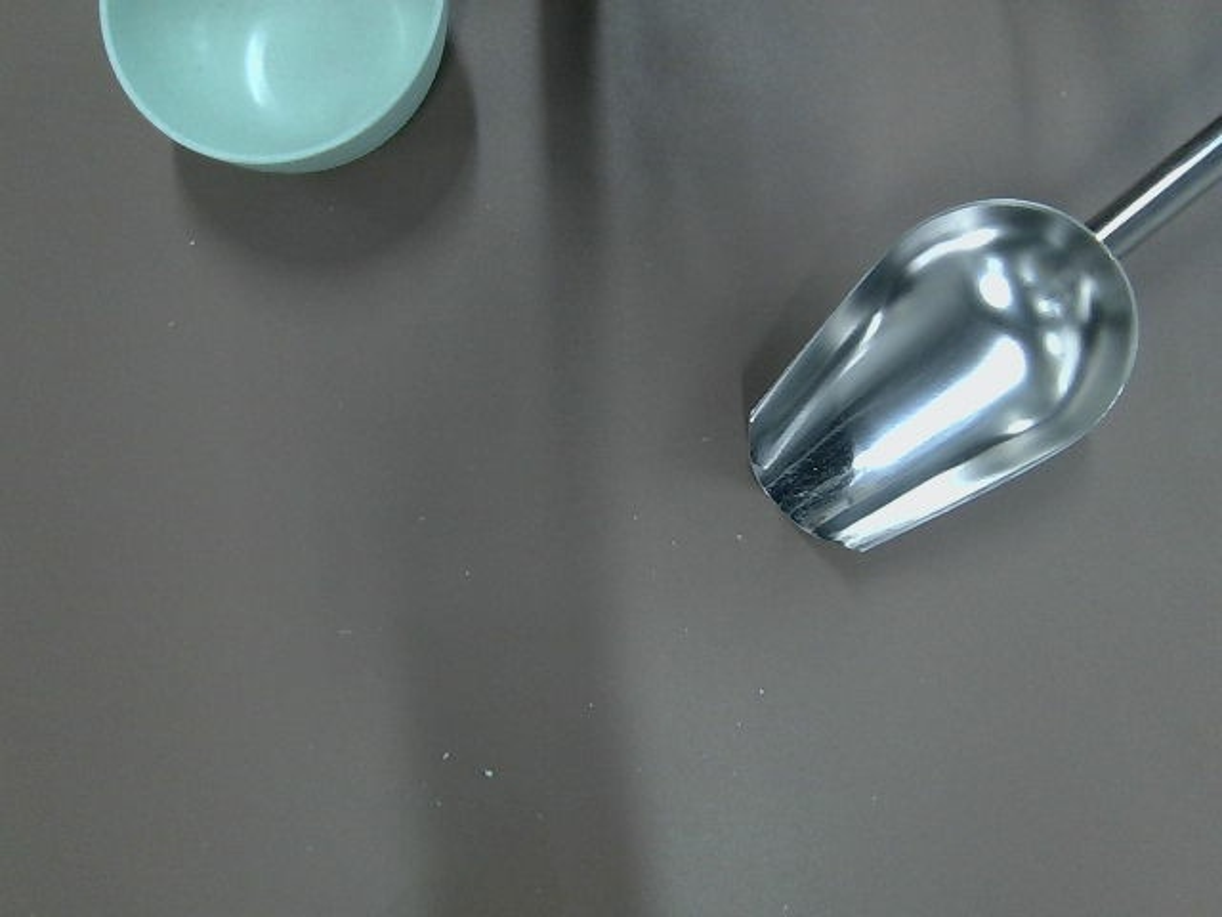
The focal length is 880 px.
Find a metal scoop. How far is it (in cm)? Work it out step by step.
Pixel: (946, 371)
Endpoints: (944, 213), (1066, 447)
Apparent span = √((1066 − 944)² + (447 − 213)²) = 264 px
Actual span ≈ 9.8 cm
Depth = focal length × actual span / apparent span = 880 × 9.8 / 264 = 32.7 cm
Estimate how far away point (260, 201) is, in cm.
38.7
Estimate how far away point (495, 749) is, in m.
0.369
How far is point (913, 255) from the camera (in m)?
0.336
